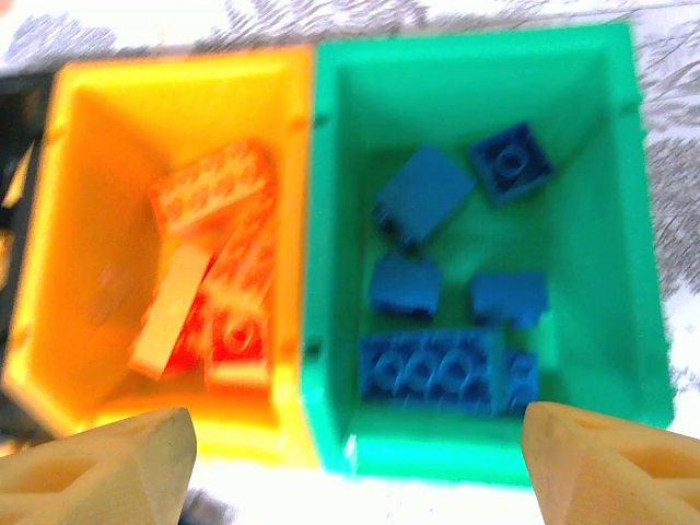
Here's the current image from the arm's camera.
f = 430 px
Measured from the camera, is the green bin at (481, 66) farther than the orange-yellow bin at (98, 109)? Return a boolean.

false

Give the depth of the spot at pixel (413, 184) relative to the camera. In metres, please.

around 0.202 m

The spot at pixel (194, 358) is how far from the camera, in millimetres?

around 222 mm

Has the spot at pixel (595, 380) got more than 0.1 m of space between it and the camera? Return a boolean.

true

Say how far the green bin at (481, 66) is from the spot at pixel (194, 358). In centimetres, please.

around 19.3 cm

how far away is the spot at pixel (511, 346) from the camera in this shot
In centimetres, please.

around 21.3 cm

